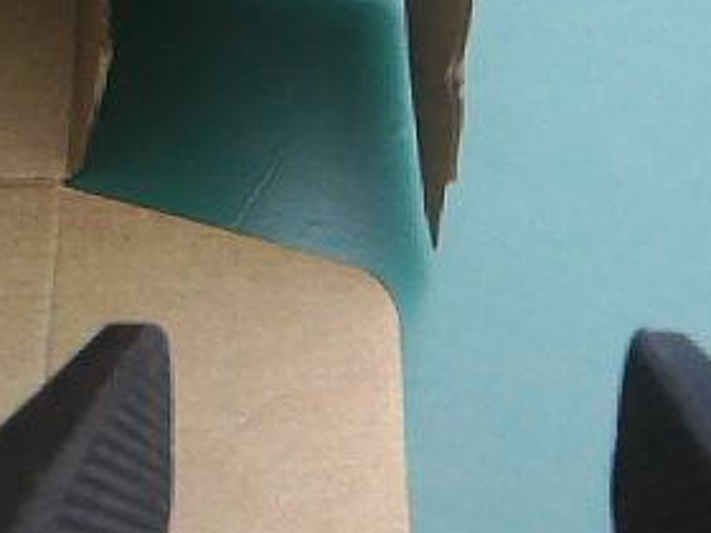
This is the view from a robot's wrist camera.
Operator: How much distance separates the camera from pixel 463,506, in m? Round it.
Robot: Around 0.35m.
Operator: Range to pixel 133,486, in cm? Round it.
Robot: Around 11cm.
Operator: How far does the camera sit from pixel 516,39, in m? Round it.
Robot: Around 0.39m.
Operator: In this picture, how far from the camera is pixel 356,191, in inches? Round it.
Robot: Around 15in.
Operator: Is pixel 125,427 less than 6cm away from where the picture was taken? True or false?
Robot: False.
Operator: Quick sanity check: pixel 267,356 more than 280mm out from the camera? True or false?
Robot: True.
